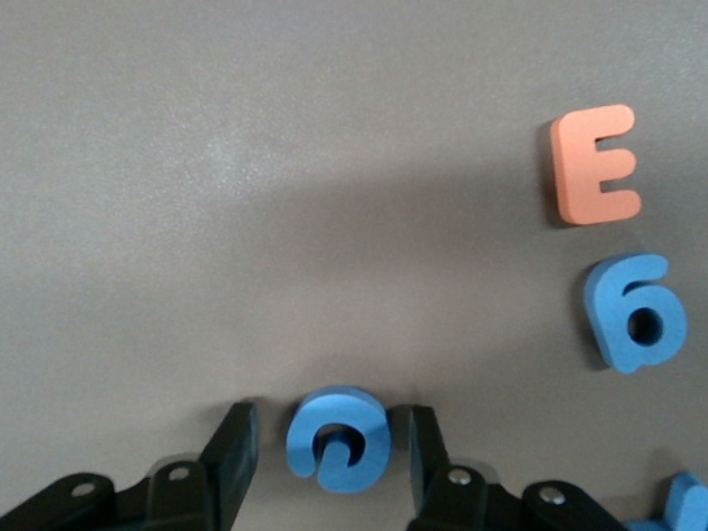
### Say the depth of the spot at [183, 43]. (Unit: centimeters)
About 14.5 centimeters from the camera.

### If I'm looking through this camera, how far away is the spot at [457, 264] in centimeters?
I'd estimate 15.1 centimeters.

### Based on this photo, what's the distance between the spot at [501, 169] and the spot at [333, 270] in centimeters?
Around 5.8 centimeters, point to point.

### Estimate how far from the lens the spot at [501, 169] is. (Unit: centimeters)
14.6 centimeters from the camera.

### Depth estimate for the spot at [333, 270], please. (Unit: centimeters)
Its depth is about 15.2 centimeters.

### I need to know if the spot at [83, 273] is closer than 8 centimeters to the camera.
no

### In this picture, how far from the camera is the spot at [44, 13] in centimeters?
14.5 centimeters from the camera.

